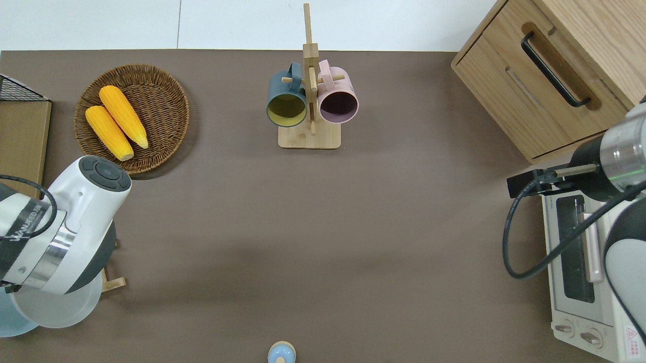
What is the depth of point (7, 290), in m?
0.603
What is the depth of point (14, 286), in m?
0.597
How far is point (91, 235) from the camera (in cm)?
43.4
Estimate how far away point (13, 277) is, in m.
0.392
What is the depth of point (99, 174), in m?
0.456
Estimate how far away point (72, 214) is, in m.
0.427
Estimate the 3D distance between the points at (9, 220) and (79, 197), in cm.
7.1
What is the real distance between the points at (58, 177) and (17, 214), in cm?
8.5
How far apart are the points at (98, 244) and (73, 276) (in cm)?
4.3
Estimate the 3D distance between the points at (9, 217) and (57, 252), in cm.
6.0
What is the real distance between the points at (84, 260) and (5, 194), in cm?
11.0
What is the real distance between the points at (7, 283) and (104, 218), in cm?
30.3
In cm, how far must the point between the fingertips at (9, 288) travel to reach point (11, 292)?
1.2
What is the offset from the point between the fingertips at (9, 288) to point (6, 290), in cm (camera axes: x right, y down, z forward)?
0.7, -0.1, -1.4
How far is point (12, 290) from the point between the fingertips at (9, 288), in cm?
2.0
